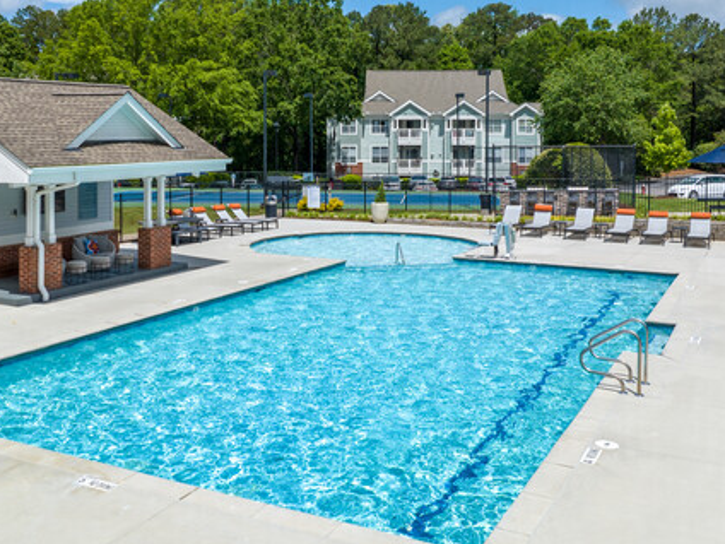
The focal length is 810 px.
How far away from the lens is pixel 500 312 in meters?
18.1

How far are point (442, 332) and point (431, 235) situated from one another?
15.7 metres

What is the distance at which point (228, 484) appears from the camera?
29.0 ft

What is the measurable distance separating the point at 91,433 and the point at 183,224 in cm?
1800

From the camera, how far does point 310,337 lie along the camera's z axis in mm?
15477

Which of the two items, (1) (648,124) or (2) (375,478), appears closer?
(2) (375,478)

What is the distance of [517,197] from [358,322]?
2009cm

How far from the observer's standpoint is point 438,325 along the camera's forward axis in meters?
16.6

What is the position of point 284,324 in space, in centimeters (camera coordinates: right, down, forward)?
(-160, 107, 1660)

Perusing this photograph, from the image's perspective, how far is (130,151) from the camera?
64.6ft

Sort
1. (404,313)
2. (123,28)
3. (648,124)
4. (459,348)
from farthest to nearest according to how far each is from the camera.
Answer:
(648,124) > (123,28) > (404,313) > (459,348)

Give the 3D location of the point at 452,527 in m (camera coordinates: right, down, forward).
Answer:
(0.88, 2.52, 8.06)

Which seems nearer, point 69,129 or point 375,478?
point 375,478

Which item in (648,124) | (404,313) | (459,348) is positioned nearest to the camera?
(459,348)

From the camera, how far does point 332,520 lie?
729 centimetres

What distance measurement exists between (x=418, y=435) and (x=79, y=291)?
35.3 ft

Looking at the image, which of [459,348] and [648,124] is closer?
[459,348]

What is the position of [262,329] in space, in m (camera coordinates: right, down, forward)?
(-2.00, 1.14, 16.11)

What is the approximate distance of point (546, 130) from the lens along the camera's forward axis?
68.6 metres

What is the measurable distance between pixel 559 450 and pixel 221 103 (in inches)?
2216

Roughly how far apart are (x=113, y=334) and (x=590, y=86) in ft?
189

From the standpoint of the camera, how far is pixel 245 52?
66.1m

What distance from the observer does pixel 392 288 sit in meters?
20.8
